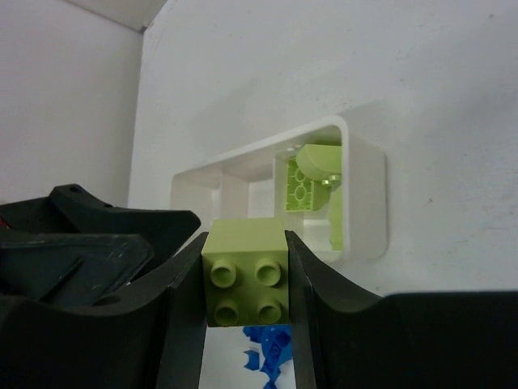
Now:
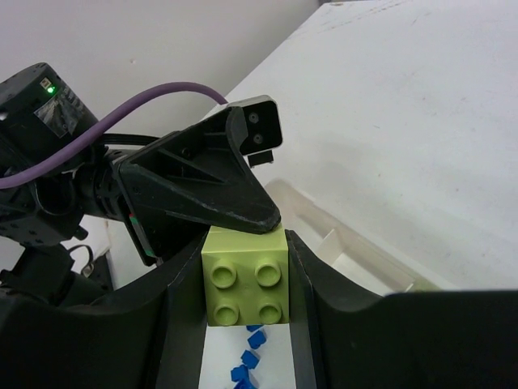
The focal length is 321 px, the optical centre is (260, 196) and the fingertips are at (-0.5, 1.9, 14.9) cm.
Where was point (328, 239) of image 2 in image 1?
[224, 185]
